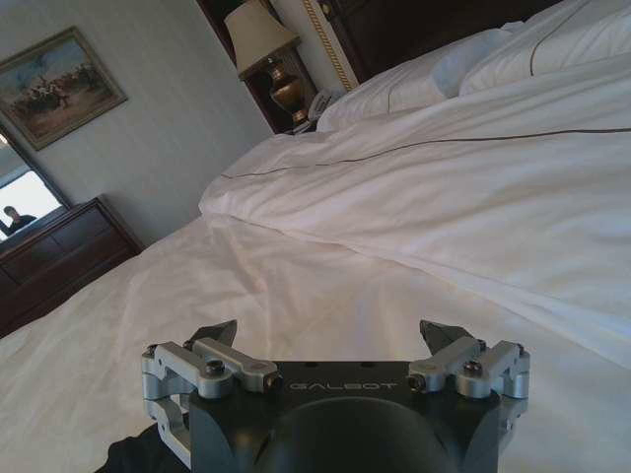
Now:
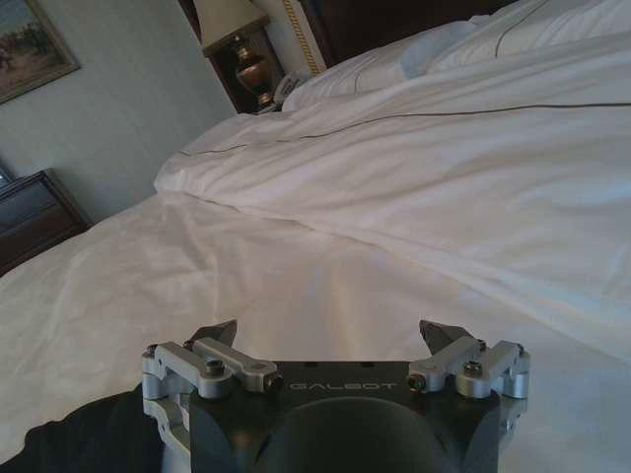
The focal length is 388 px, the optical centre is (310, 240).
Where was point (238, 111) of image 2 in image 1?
[275, 132]
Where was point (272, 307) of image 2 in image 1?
[323, 331]
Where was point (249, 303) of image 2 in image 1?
[300, 326]
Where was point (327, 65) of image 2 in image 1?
[359, 80]
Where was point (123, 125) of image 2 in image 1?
[167, 150]
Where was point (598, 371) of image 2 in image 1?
out of view
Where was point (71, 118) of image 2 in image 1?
[120, 147]
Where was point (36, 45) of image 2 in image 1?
[89, 83]
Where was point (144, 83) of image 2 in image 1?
[184, 109]
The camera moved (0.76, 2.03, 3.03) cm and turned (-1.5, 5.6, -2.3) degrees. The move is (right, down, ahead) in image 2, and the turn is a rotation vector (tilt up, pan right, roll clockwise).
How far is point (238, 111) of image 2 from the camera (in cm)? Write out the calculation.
Same point in image 1: (275, 132)
Lens distortion: small
With the camera's turn undone = (275, 132) rotated by (1.5, -5.6, 2.3) degrees = (241, 117)
Parallax in y = 117 − 111 = 6 px, too small to triangulate
Estimated depth ≈ 345.6 cm
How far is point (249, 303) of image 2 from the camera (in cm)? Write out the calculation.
Same point in image 1: (300, 326)
Lens distortion: small
With the camera's turn undone = (300, 326) rotated by (1.5, -5.6, 2.3) degrees = (259, 315)
Parallax in y = 315 − 303 = 12 px
Pixels from centre = 315 − 240 = 75 px
Depth = (focal length × move down − pixels from centre × move ahead) ÷ parallax = (388 × 2.03 − 75 × 3.03) ÷ 12 = (787.64 − 227.25) ÷ 12 = 560.39 ÷ 12 = 46.7 cm
